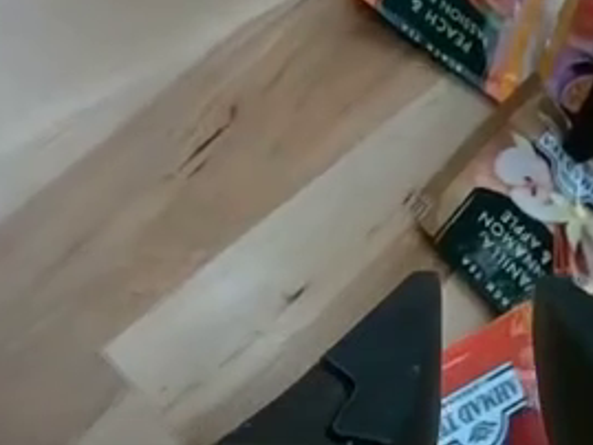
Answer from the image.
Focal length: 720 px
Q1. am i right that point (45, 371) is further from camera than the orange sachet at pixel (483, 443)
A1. No

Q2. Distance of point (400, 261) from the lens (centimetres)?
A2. 18.7 cm

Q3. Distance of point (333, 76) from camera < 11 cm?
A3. No

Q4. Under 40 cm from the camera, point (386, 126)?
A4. Yes

